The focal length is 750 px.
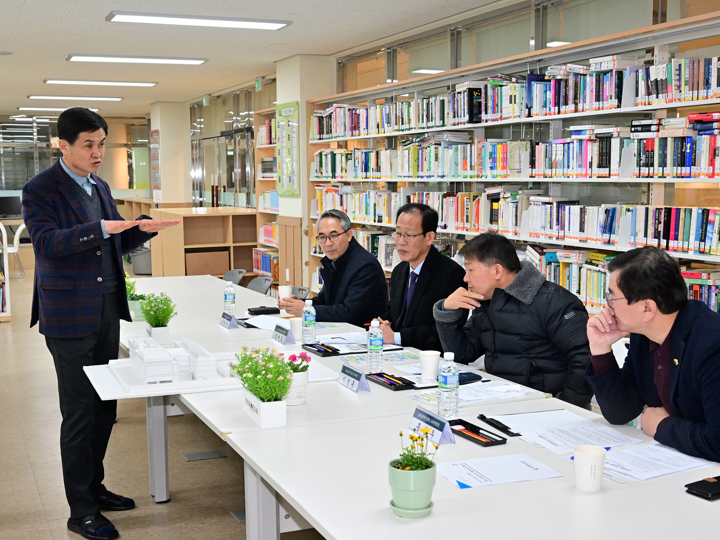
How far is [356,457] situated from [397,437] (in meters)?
0.21

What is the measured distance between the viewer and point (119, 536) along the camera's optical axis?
3.33m

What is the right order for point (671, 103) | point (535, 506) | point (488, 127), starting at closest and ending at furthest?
point (535, 506) < point (671, 103) < point (488, 127)

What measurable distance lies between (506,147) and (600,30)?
1062mm

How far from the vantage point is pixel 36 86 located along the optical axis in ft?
37.9

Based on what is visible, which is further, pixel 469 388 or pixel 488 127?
pixel 488 127

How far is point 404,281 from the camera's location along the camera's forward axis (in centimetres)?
424

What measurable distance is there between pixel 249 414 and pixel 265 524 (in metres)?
0.36

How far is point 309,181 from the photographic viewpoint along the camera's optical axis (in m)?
8.81

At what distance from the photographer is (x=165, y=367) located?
276 cm

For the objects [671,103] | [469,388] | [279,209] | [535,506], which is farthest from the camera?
[279,209]

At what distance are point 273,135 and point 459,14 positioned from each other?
3.93 metres

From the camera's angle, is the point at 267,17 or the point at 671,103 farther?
the point at 267,17

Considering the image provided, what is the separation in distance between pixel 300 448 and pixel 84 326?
1398 mm

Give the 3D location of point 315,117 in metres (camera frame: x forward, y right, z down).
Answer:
(8.54, -0.50, -1.73)

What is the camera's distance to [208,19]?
6.64 meters

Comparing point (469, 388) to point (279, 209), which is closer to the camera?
point (469, 388)

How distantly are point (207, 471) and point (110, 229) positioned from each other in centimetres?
170

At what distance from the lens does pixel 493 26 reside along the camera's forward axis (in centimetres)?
650

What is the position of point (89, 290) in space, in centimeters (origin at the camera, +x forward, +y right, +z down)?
(316, -114, 9)

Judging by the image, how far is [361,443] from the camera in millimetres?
2223

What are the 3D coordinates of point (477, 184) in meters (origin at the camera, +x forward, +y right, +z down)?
(6.31, 0.98, -0.71)

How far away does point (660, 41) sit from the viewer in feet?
15.3
